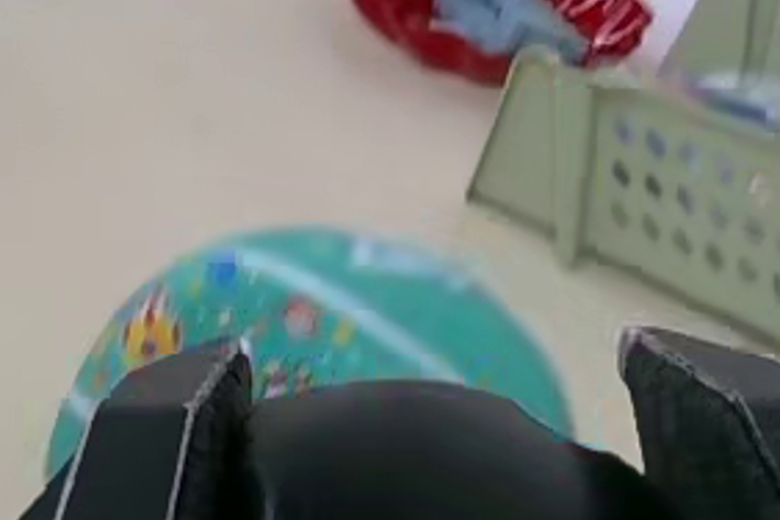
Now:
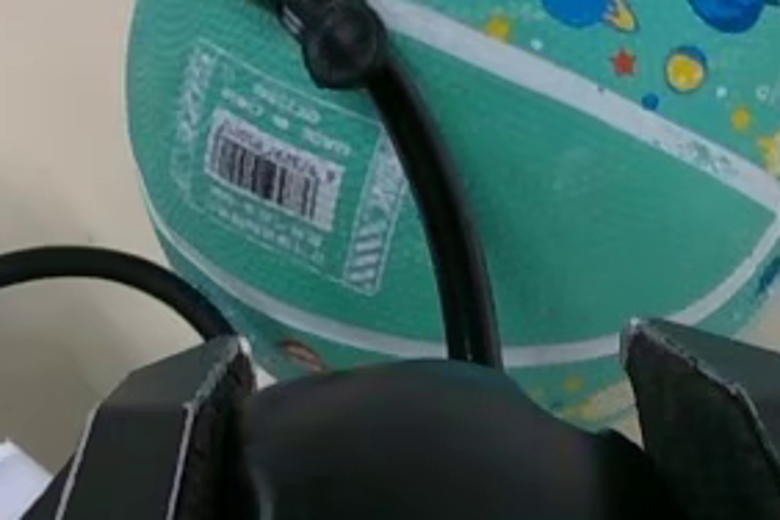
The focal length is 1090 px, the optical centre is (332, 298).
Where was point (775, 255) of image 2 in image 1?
out of view
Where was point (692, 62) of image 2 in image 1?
hidden
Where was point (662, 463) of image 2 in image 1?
on the gripper
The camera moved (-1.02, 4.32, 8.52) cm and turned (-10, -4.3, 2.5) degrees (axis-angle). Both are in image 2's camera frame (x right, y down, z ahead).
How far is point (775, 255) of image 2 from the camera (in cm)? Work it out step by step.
In image 1: out of view, so can't triangulate
Depth ≈ 22.6 cm
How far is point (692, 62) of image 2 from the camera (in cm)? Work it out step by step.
In image 1: hidden, so can't triangulate
Depth ≈ 20.8 cm
